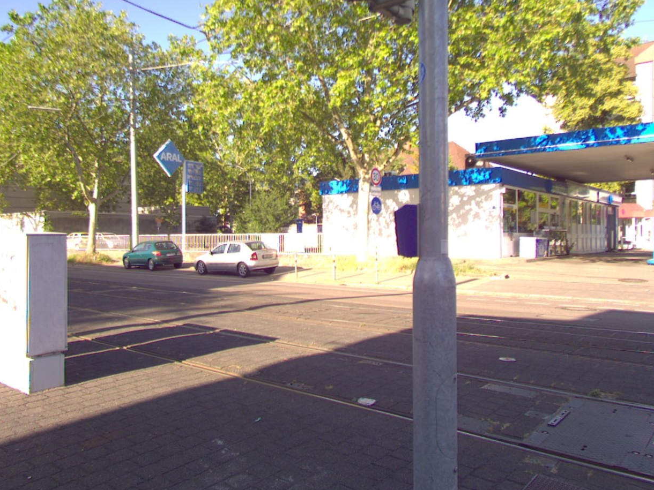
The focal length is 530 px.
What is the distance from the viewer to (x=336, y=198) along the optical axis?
28.5m

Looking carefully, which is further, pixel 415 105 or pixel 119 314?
pixel 119 314

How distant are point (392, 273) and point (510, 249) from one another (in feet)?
22.9

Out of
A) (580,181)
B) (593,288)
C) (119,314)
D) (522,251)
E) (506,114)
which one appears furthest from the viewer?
(580,181)

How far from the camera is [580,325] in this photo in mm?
8334

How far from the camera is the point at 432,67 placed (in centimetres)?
187

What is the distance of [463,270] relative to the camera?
18808mm

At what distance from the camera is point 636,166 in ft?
89.9

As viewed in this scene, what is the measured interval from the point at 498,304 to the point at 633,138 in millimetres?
12157

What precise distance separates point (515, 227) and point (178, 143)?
63.9 feet

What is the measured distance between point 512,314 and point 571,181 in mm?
25637

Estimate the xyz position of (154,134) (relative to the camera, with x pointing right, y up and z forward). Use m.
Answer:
(-10.21, 6.36, 30.77)

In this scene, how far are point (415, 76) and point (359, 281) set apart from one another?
16.7 m

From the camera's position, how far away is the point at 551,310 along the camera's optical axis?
10.8 m

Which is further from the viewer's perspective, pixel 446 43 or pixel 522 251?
pixel 522 251

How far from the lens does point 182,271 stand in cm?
2536

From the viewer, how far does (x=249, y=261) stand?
68.3 feet

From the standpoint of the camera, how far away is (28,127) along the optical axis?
27.2m

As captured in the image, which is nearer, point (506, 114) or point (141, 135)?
point (506, 114)

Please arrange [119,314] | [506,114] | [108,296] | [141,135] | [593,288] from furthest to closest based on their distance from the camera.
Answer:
1. [141,135]
2. [506,114]
3. [593,288]
4. [108,296]
5. [119,314]

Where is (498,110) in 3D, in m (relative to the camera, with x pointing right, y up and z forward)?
(6.64, 5.10, 21.09)

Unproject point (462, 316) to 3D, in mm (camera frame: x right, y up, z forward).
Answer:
(2293, -1172, 9321)

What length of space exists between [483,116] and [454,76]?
65.6 ft
